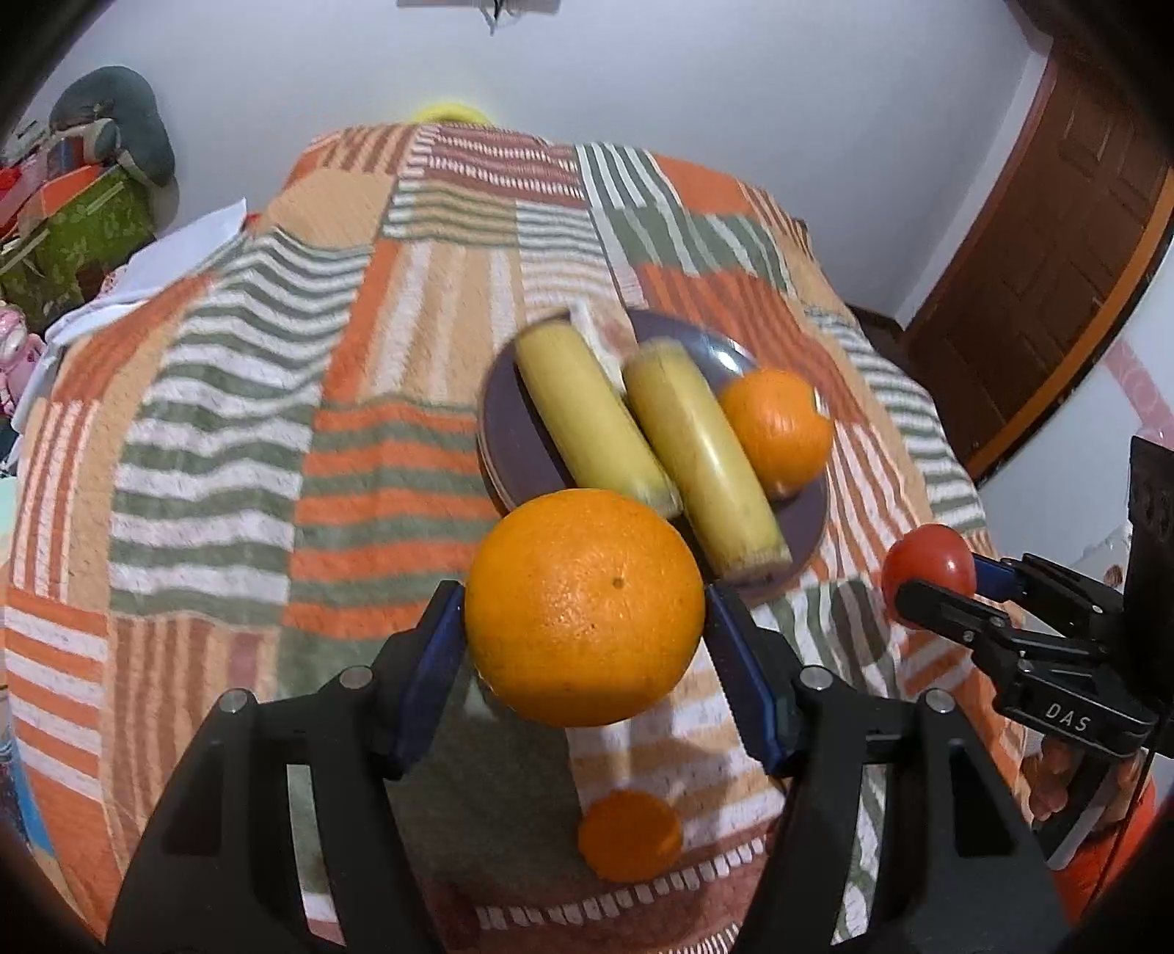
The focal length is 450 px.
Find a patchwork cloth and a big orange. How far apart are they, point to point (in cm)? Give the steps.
Patchwork cloth: pixel (254, 488), depth ≈ 15.9 cm
Big orange: pixel (585, 597), depth ≈ 9.5 cm
Gap in the image plane ≈ 14.8 cm
Depth gap = 15.9 - 9.5 = 6.4 cm
Straight-line distance = √(gap in the image plane² + depth gap²) = √(14.8² + 6.4²) = 16.1 cm
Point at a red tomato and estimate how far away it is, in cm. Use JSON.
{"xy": [935, 555], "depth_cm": 14.6}
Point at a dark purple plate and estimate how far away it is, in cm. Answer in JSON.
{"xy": [523, 468], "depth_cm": 19.4}
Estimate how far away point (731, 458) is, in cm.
18.3
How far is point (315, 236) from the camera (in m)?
0.28
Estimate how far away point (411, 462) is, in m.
0.19
